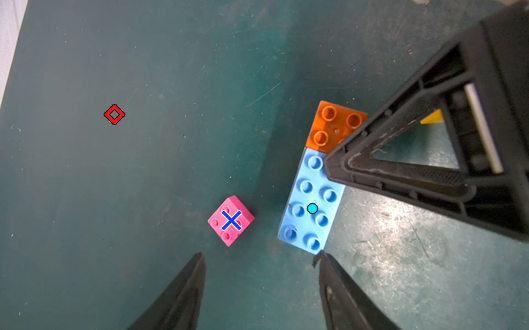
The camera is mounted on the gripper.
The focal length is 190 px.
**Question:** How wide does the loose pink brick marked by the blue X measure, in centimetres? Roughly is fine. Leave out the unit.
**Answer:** 4

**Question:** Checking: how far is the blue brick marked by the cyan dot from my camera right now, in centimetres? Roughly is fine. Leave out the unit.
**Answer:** 12

